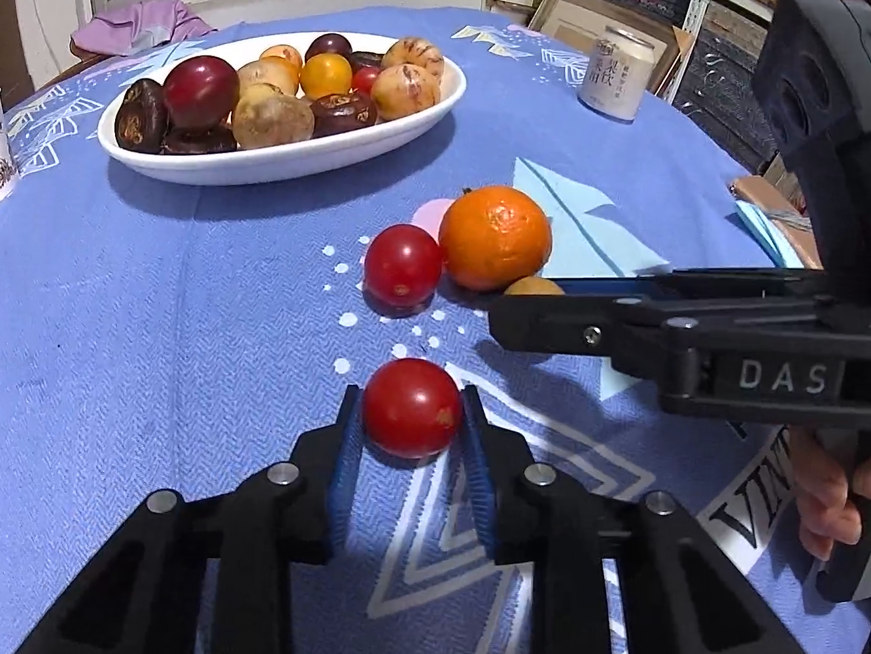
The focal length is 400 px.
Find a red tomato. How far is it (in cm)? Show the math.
Location: (401, 265)
Opposite edges: (363, 266), (442, 270)
Apparent size = sqrt((442 - 363)**2 + (270 - 266)**2) = 79 px
Actual size ~ 2.9 cm
Distance = focal length * actual size / apparent size = 400 * 2.9 / 79 = 14.7 cm
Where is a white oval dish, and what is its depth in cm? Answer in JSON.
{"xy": [286, 167], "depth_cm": 16.9}
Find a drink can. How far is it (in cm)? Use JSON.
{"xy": [616, 75], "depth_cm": 30.1}
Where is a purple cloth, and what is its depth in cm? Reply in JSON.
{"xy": [142, 26], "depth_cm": 66.5}
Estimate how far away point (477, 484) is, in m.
0.085
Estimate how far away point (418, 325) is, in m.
0.154
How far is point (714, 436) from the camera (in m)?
0.128
